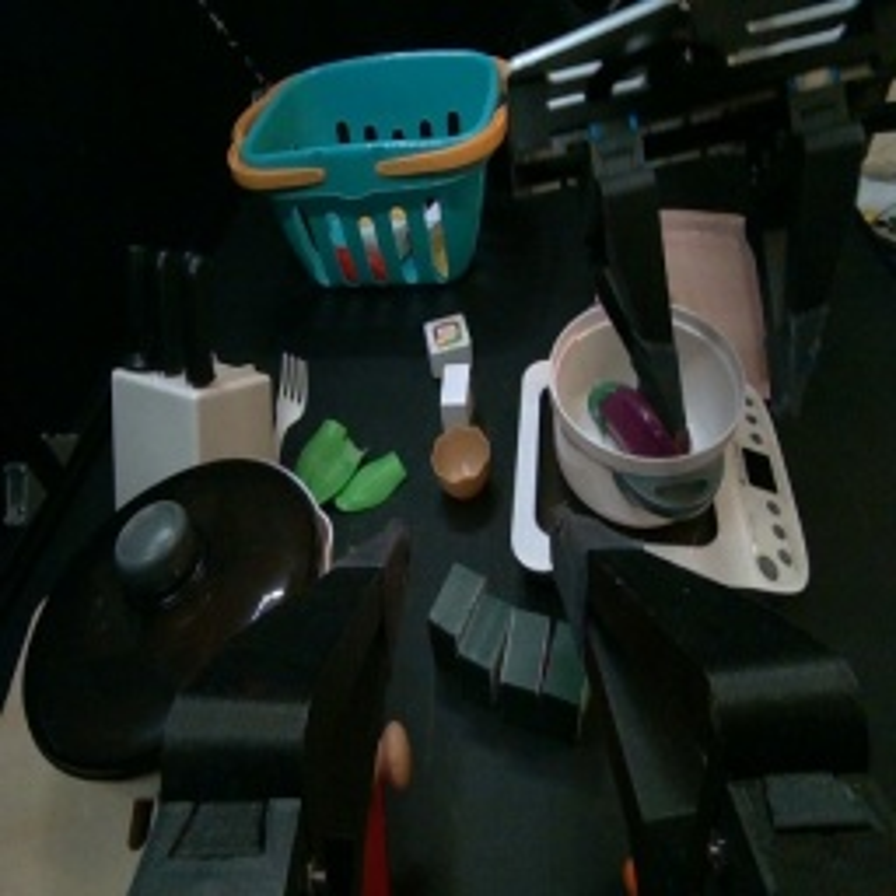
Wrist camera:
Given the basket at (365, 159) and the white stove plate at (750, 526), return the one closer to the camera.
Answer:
the white stove plate
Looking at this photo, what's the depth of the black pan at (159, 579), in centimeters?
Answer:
~18.8 cm
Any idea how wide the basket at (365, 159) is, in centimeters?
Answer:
~22.6 cm
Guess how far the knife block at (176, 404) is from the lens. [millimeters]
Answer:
~303 mm
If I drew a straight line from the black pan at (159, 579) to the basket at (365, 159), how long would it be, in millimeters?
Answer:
~354 mm
